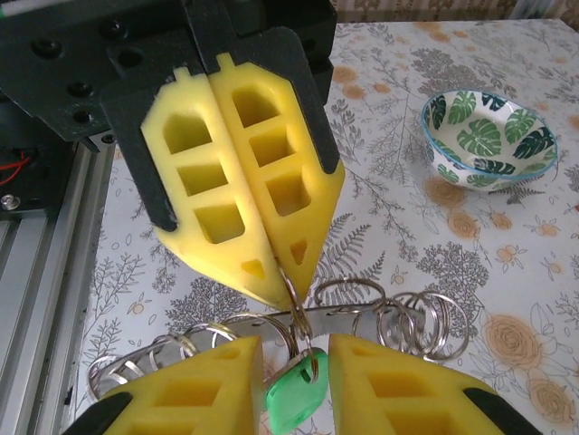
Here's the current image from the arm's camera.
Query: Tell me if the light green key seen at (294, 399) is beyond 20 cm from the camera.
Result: No
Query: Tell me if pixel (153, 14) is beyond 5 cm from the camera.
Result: Yes
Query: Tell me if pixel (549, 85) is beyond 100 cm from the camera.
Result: No
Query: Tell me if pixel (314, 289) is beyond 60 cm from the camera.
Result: No
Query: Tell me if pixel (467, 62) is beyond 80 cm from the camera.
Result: No
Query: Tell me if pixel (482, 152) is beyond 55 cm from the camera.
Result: No
